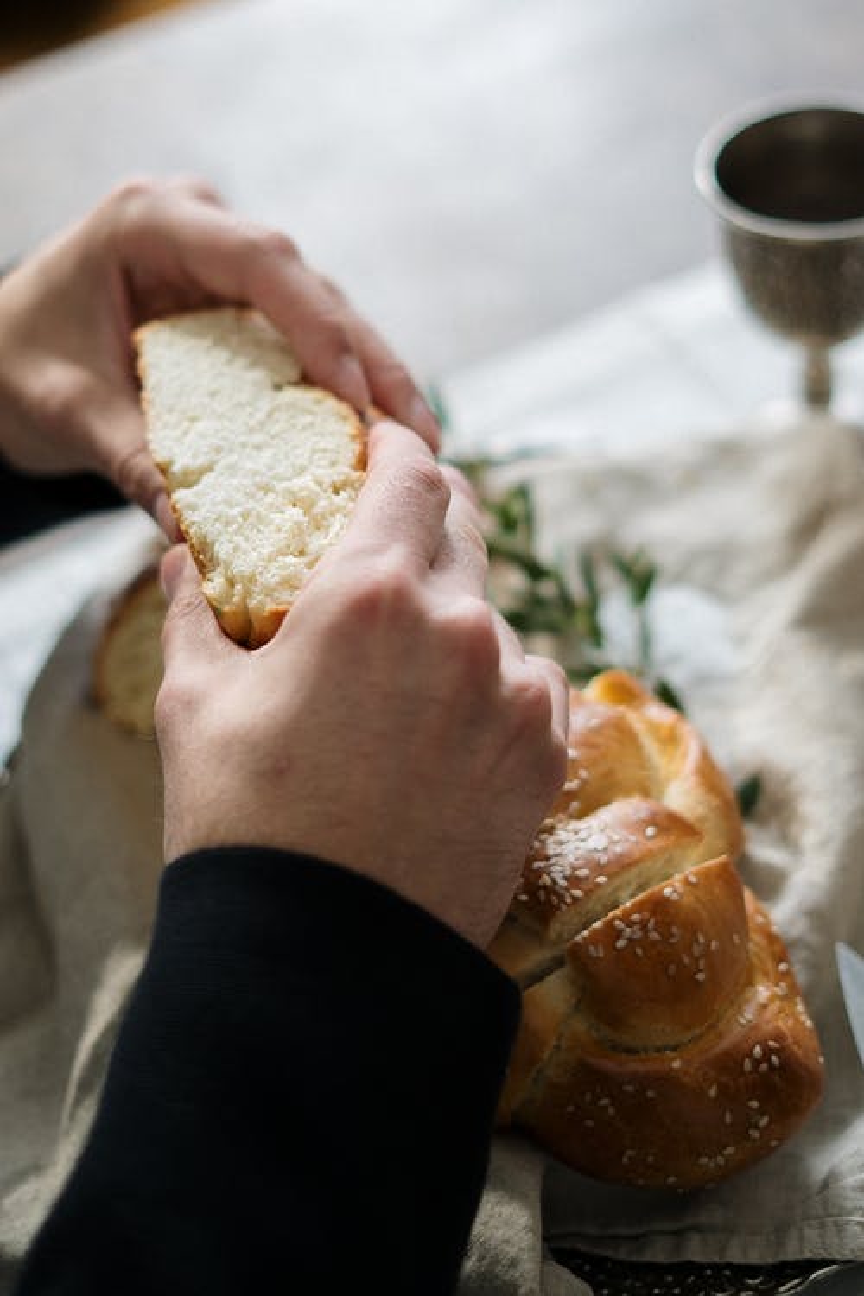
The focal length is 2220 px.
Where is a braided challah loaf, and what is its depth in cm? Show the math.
Pixel: (652, 966)
Endpoints: (610, 671), (678, 1184)
Span in the image = sqrt((678 - 610)^2 + (1184 - 671)^2) = 517 px
True span: about 15.6 cm
Distance = focal length * true span / span in the image = 2220 * 15.6 / 517 = 67.0 cm
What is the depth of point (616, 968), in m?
0.663
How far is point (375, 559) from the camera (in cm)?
59.5
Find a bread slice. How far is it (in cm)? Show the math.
Pixel: (246, 460)
Endpoints: (208, 311), (280, 622)
Span in the image = sqrt((280 - 208)^2 + (622 - 311)^2) = 319 px
True span: about 10.2 cm
Distance = focal length * true span / span in the image = 2220 * 10.2 / 319 = 71.0 cm
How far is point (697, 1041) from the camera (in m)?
0.670
